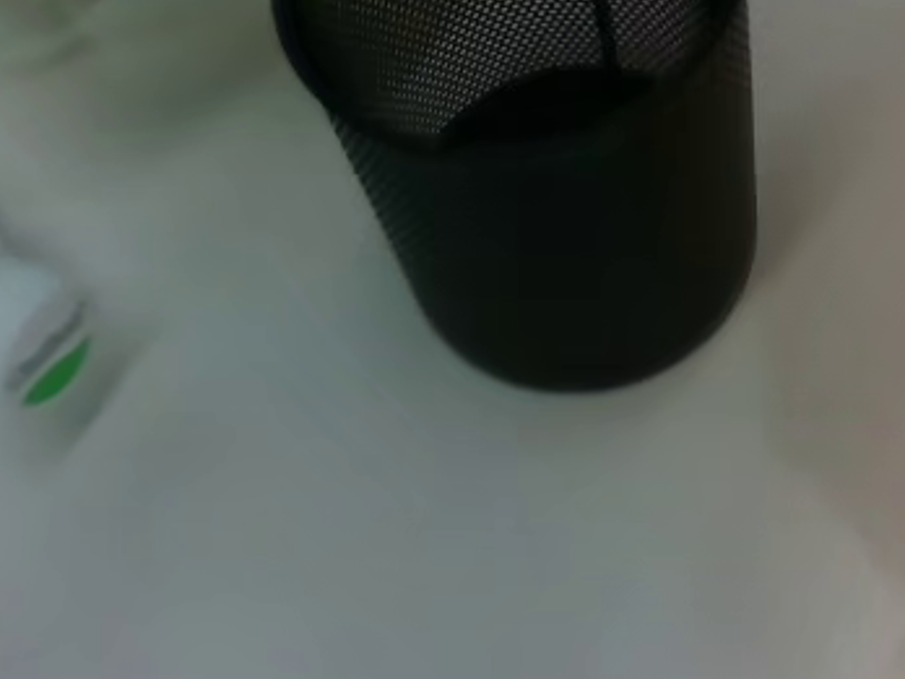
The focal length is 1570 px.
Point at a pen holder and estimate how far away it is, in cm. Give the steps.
Location: (552, 170)
Endpoints: (301, 75), (751, 71)
Span in pixels = √((751 − 301)² + (75 − 71)²) = 450 px
Actual span ≈ 7.9 cm
Depth = focal length × actual span ÷ span in pixels = 1570 × 7.9 ÷ 450 = 27.6 cm
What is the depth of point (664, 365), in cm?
33.9
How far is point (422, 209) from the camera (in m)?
0.282
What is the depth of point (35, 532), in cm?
35.4
